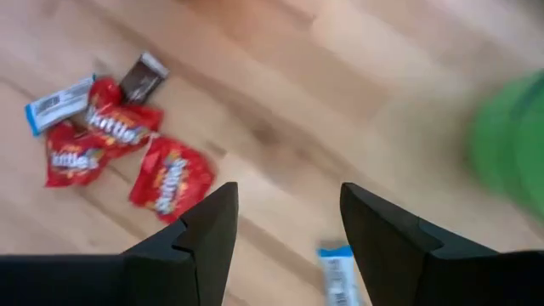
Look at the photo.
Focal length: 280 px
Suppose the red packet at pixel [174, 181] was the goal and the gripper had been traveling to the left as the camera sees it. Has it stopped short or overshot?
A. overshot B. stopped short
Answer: B
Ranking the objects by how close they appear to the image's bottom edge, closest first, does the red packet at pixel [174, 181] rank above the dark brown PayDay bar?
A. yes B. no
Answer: A
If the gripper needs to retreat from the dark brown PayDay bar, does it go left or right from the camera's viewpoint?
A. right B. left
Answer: A
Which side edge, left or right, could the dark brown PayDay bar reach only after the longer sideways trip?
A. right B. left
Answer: A
